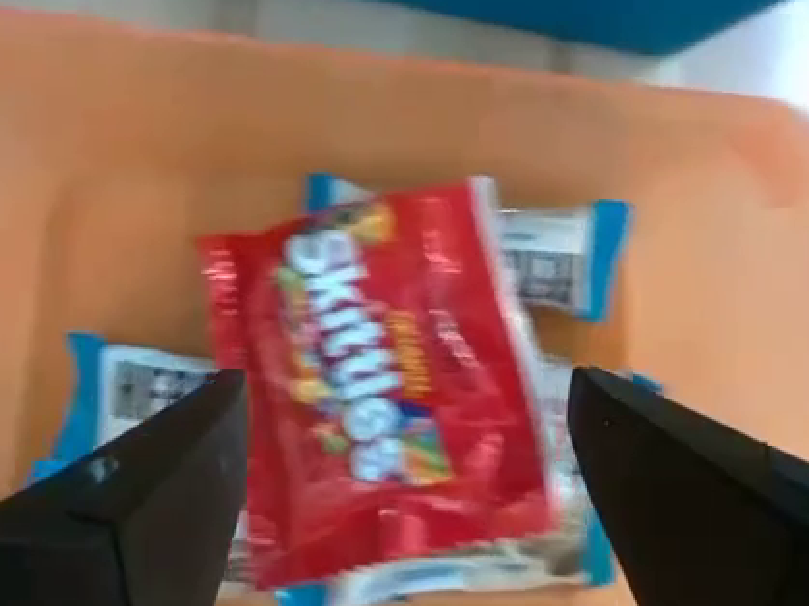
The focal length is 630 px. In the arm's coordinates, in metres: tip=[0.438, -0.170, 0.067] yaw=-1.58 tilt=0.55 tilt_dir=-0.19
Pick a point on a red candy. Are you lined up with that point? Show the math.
Red candy: pixel (363, 309)
Where the gripper would land: (402, 403)
Gap right in the image ≈ -0.009 m
Gap up in the image ≈ 0.020 m
Image right, in the arm's axes = (cos(yaw), sin(yaw)) = (cos(-1.58), sin(-1.58)) = (-0.009, -1.000)
Image up, in the arm's axes = (-sin(yaw), cos(yaw)) = (1.000, -0.009)
Move = gap right * image right + gap up * image up = -0.009 * (-0.009, -1.000) + 0.020 * (1.000, -0.009) = (0.020, 0.009) m
Goal = tip + move = (0.438, -0.170) + (0.020, 0.009) = (0.458, -0.161) m
Length of the move = sqrt(0.020^2 + 0.009^2) = 0.022 m
Lined up (within 0.02 m)? 0.022 >= 0.02, so no
